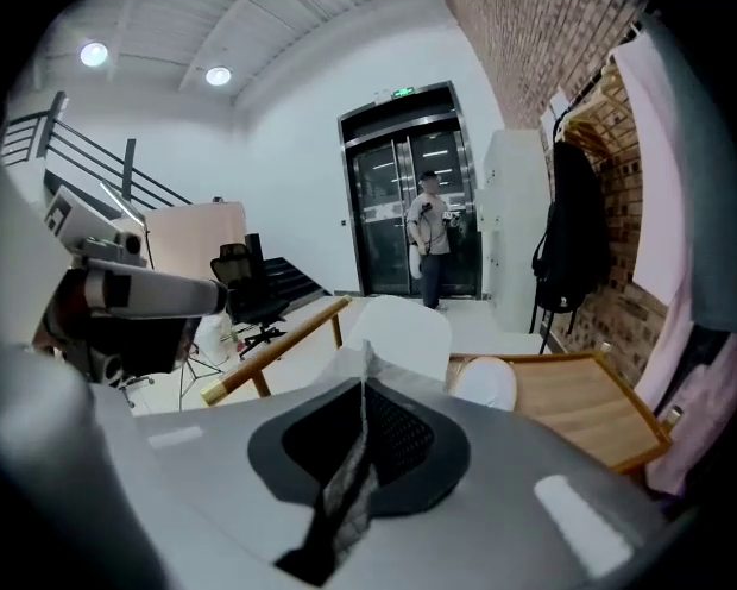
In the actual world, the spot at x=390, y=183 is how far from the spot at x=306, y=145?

around 176.6 centimeters

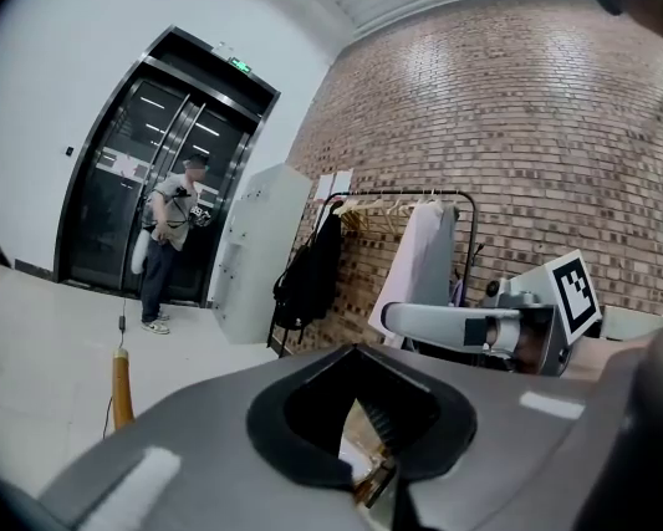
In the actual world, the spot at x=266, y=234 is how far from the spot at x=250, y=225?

around 24.0 centimeters

